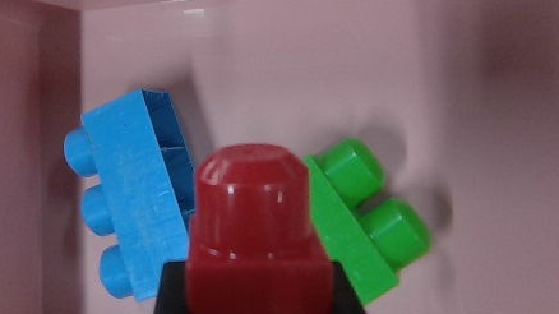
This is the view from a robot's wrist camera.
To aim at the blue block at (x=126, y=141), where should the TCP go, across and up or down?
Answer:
0.051 metres to the left, 0.016 metres up
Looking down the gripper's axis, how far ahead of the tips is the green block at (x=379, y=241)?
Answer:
approx. 0.085 metres
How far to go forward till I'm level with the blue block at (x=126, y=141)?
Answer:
approx. 0.127 metres
